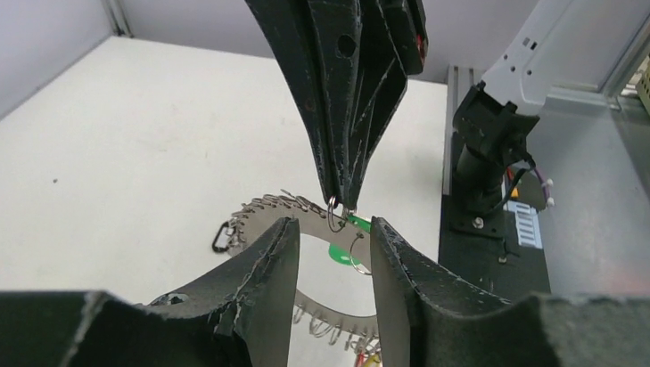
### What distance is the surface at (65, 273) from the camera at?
~43.8 centimeters

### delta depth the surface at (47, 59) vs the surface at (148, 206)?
~20.3 centimeters

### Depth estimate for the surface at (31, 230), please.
~48.0 centimeters

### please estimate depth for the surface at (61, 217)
~49.3 centimeters

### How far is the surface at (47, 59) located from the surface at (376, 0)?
~77.2 centimeters

